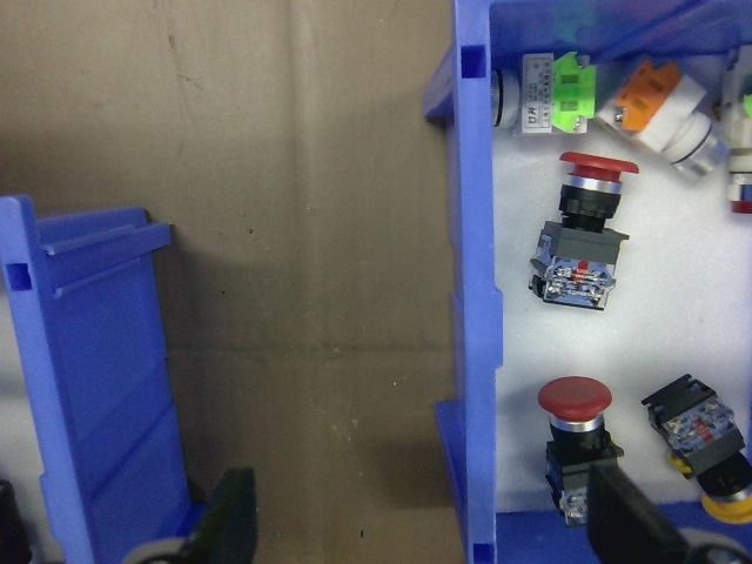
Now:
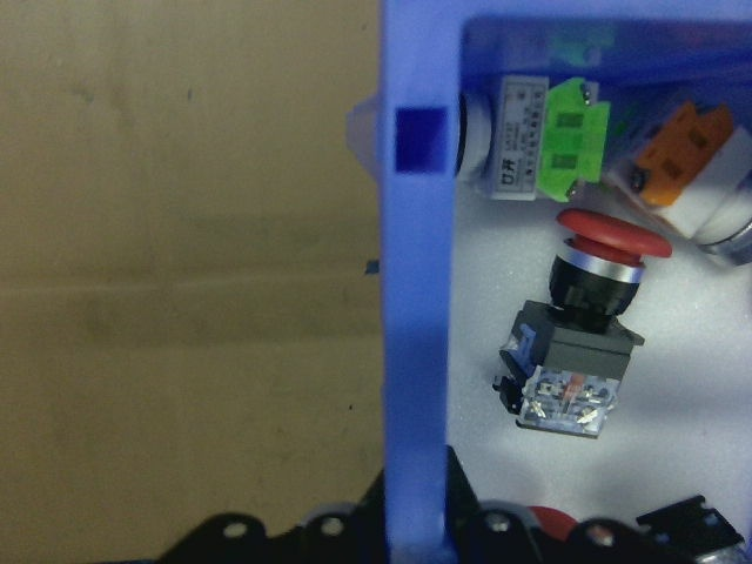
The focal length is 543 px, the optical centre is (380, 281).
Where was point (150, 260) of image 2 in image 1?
out of view
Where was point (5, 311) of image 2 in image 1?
out of view
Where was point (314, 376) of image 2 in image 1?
out of view
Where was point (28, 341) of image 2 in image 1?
out of view
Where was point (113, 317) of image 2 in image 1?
out of view
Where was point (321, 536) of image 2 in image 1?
on the gripper
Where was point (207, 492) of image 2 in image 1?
out of view
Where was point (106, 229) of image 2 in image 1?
out of view
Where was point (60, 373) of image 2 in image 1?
out of view
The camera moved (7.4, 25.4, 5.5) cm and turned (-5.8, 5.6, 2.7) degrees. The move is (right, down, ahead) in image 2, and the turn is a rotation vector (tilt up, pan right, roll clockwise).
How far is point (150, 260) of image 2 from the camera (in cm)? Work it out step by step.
Same point in image 1: out of view, so can't triangulate
Depth by eye ≈ 35.6 cm
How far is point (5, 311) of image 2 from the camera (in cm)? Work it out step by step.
Same point in image 1: out of view, so can't triangulate
Depth by eye ≈ 35.6 cm
